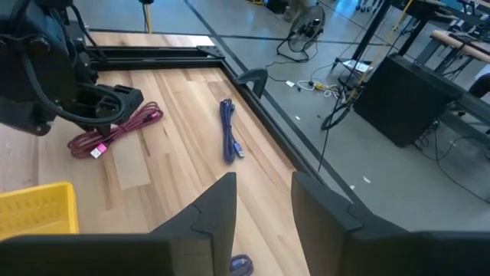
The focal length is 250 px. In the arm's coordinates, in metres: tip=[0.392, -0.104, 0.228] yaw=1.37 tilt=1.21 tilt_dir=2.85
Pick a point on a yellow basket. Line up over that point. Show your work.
Yellow basket: at (38, 208)
Spot straight below the gripper: below the image
Error right in the image ≈ -0.187 m
Error up in the image ≈ 0.076 m
Image right, in the arm's axes = (cos(yaw), sin(yaw)) = (cos(1.37), sin(1.37)) = (0.199, 0.980)
Image up, in the arm's axes = (-sin(yaw), cos(yaw)) = (-0.980, 0.199)
Move = error right * image right + error up * image up = -0.187 * (0.199, 0.980) + 0.076 * (-0.980, 0.199) = (-0.112, -0.168) m
Target = tip + move = (0.392, -0.104) + (-0.112, -0.168) = (0.280, -0.272) m
Distance to move = sqrt((-0.112)^2 + (-0.168)^2) = 0.202 m
Lined up already (within 0.02 m)? 0.202 >= 0.02, so no
